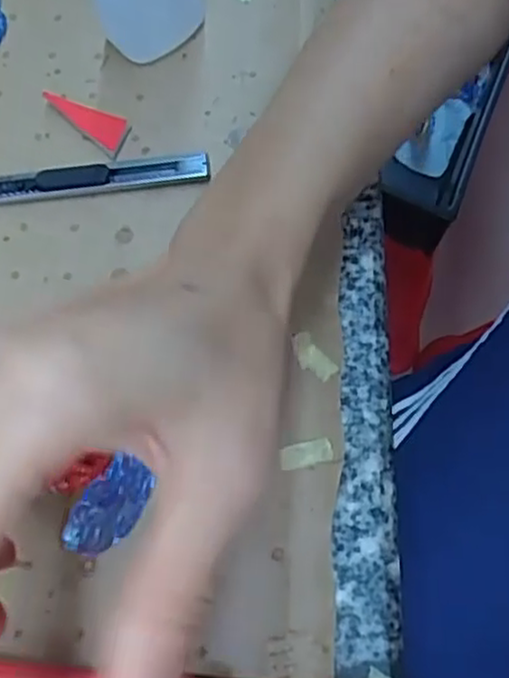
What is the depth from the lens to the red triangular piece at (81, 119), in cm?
29.0
